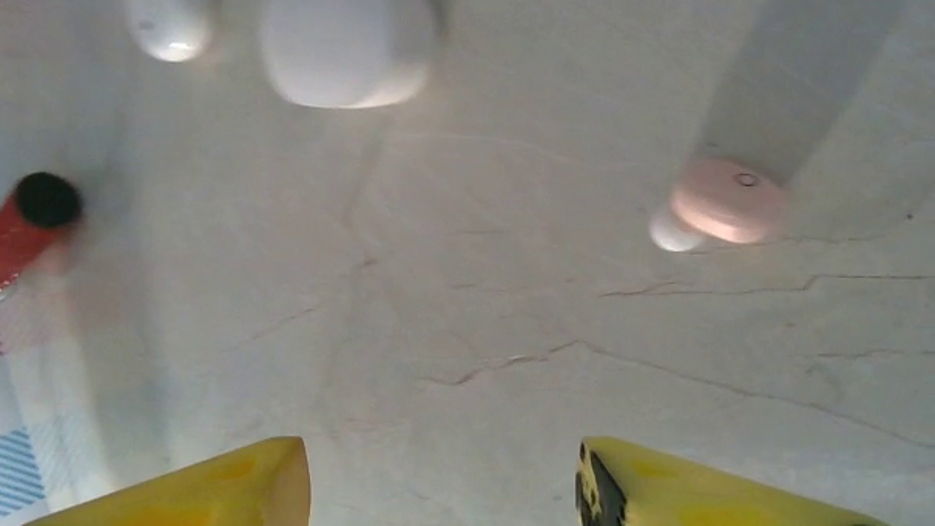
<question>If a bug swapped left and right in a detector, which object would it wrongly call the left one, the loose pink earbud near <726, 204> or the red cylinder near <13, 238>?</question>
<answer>the loose pink earbud</answer>
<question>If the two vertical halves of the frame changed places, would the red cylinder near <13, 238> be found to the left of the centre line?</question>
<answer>no</answer>
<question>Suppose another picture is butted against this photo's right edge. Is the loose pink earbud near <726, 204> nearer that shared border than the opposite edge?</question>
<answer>yes</answer>
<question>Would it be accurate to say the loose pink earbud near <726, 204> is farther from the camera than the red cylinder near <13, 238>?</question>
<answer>no</answer>
